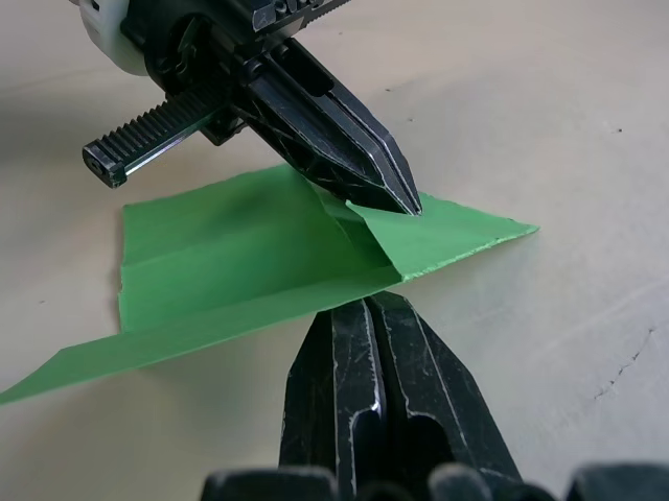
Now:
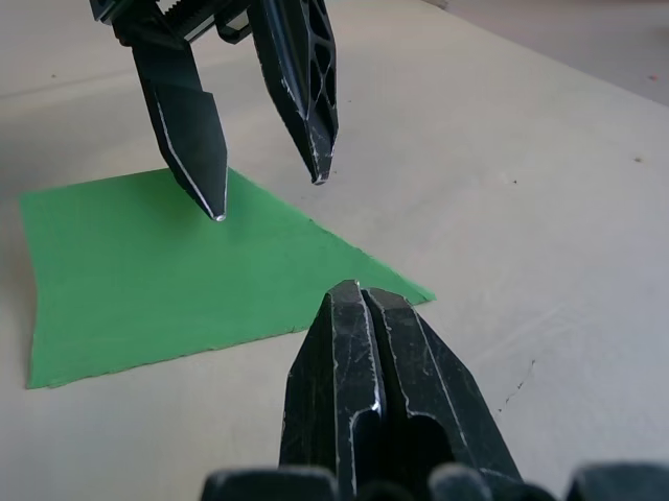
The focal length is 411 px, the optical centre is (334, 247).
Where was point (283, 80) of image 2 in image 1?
moved
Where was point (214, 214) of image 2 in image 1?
moved
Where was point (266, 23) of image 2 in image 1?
moved
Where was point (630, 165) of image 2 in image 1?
out of view
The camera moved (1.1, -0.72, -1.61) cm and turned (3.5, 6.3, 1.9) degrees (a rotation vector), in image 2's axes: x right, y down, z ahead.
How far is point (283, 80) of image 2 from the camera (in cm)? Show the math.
Match in image 1: it moved, so can't triangulate
Depth ≈ 12.2 cm
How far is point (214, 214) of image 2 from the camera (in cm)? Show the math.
Match in image 1: it moved, so can't triangulate
Depth ≈ 14.6 cm
